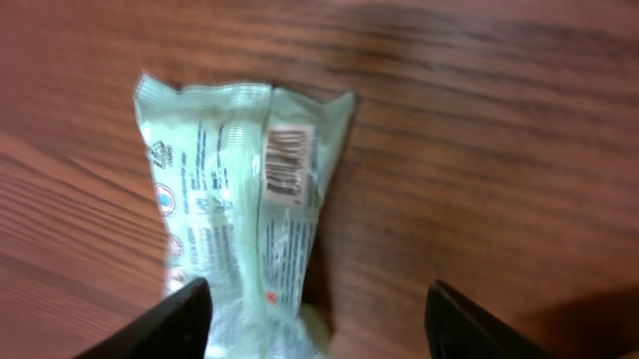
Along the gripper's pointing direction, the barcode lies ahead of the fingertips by 5 centimetres.
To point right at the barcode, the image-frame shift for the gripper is up.
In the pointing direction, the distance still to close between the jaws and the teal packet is 5 centimetres.
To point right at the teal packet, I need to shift 3 centimetres to the left and 3 centimetres up.
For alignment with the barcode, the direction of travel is left.
